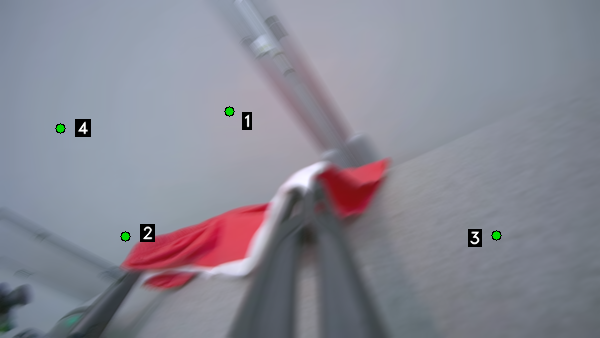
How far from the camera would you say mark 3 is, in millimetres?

116mm

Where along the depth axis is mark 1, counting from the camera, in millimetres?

468mm

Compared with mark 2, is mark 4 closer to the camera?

yep

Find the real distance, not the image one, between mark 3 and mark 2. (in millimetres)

959mm

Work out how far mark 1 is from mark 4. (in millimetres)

413mm

